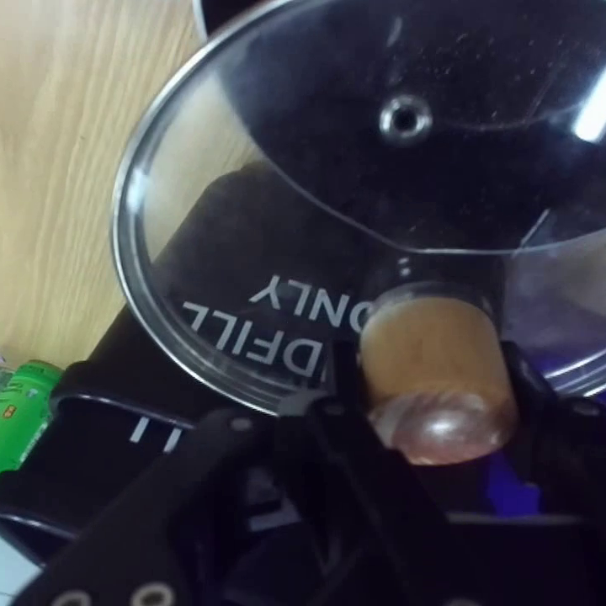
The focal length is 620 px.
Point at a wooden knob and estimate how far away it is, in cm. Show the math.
Position in the image: (443, 405)
Edges: (413, 295), (456, 462)
Size in the image = √((456 - 413)² + (462 - 295)²) = 172 px
Actual size ≈ 4.2 cm
Distance = focal length · actual size / size in the image = 620 · 4.2 / 172 = 15.1 cm
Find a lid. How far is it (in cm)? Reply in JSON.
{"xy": [503, 148], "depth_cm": 14.3}
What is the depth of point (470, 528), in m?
0.092
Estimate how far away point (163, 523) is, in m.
0.091
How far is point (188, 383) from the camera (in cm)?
24.0
